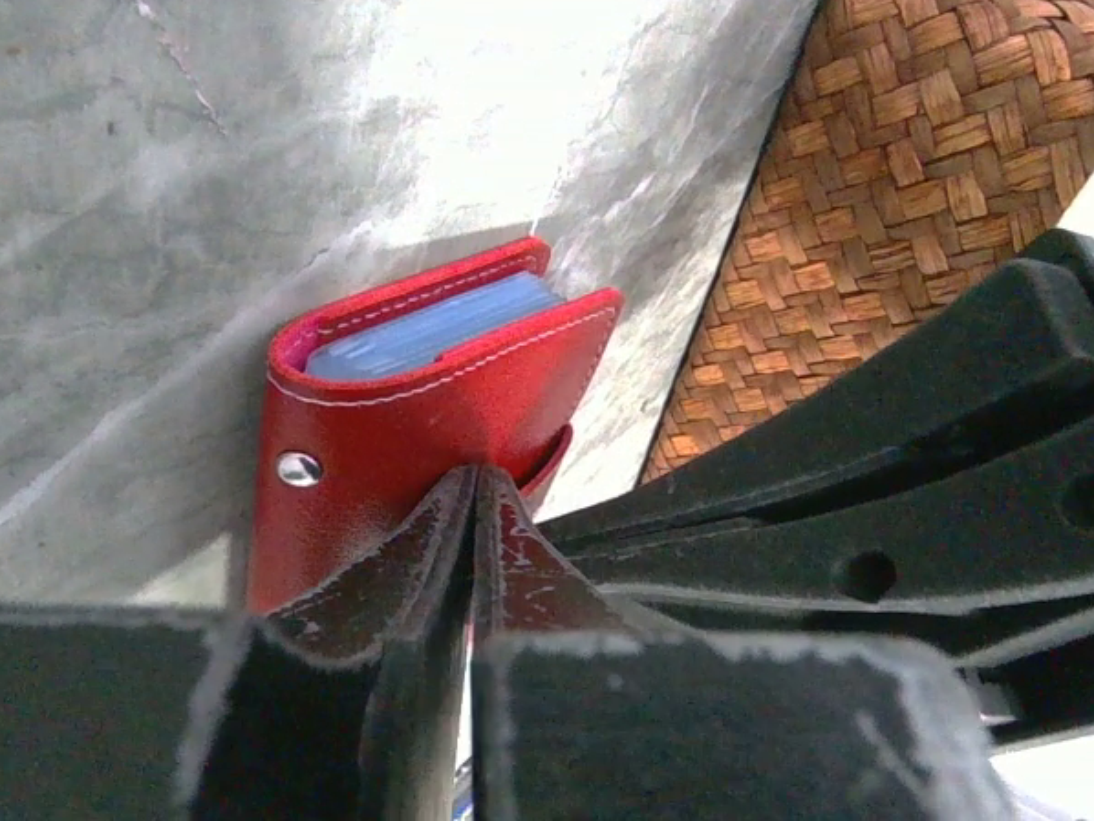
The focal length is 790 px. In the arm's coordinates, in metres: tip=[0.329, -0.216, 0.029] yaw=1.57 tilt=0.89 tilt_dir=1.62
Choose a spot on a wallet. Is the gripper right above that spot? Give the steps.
Wallet: pixel (370, 436)
Where the gripper would land: (474, 479)
Gap right in the picture ≈ -0.020 m
Gap up in the picture ≈ 0.031 m
Picture right, in the arm's axes = (cos(yaw), sin(yaw)) = (cos(1.57), sin(1.57)) = (0.001, 1.000)
Picture up, in the arm's axes = (-sin(yaw), cos(yaw)) = (-1.000, 0.001)
Move = gap right × picture right + gap up × picture up = -0.020 × (0.001, 1.000) + 0.031 × (-1.000, 0.001) = (-0.031, -0.020) m
Goal = tip + move = (0.329, -0.216) + (-0.031, -0.020) = (0.298, -0.236) m
Distance to move = √((-0.031)² + (-0.020)²) = 0.037 m
Lined up (within 0.02 m)? 0.037 ≥ 0.02, so no
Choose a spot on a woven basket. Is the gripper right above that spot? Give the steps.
Woven basket: pixel (990, 48)
Where the gripper would land: (474, 479)
Gap right in the picture ≈ 0.152 m
Gap up in the picture ≈ 0.038 m
Picture right, in the arm's axes = (cos(yaw), sin(yaw)) = (cos(1.57), sin(1.57)) = (0.001, 1.000)
Picture up, in the arm's axes = (-sin(yaw), cos(yaw)) = (-1.000, 0.001)
Move = gap right × picture right + gap up × picture up = 0.152 × (0.001, 1.000) + 0.038 × (-1.000, 0.001) = (-0.038, 0.152) m
Goal = tip + move = (0.329, -0.216) + (-0.038, 0.152) = (0.291, -0.064) m
Distance to move = √((-0.038)² + 0.152²) = 0.157 m
Lined up (within 0.02 m)? 0.157 ≥ 0.02, so no
